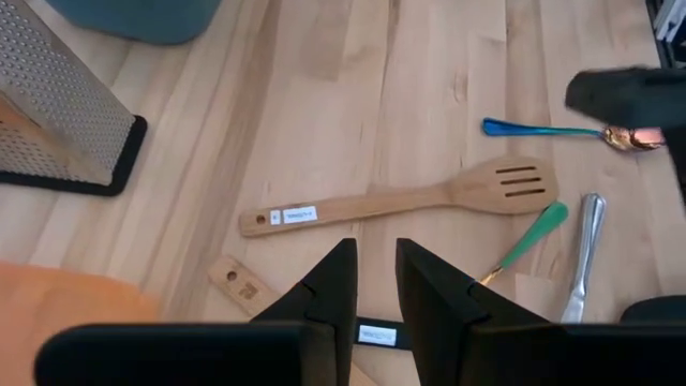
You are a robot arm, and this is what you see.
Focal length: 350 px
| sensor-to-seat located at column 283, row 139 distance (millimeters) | Not in view. |
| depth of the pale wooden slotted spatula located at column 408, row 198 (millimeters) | 314 |
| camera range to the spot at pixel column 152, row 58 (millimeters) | 344 |
